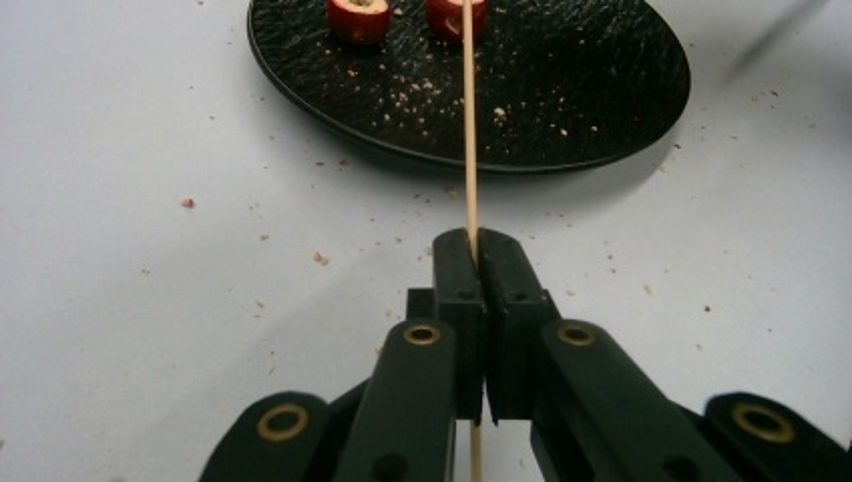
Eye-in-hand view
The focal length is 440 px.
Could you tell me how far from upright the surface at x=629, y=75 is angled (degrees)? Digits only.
73
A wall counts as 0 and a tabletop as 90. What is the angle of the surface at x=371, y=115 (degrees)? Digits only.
70
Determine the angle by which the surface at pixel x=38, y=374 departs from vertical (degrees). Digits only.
90
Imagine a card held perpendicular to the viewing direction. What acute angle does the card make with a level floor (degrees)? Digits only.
36
